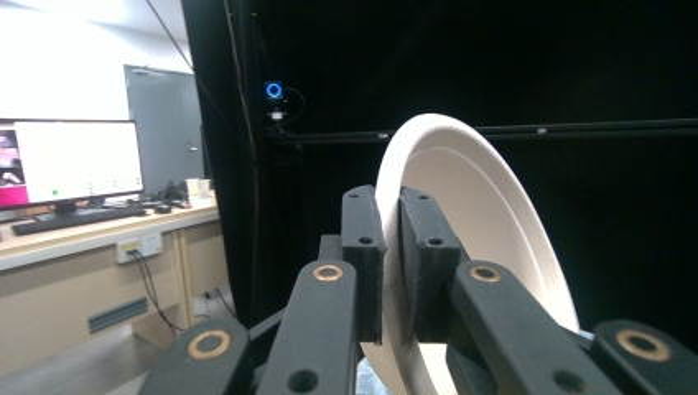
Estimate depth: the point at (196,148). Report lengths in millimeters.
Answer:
4676 mm, roughly.
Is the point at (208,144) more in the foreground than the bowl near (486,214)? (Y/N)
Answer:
N.
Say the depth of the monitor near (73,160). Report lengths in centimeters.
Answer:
The depth is 154.2 cm.
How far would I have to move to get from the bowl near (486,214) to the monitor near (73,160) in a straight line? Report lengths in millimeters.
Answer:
They're about 1858 mm apart.
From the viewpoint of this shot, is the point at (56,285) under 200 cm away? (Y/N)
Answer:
Y.
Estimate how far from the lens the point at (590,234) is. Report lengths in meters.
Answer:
I'd say 0.992 m.
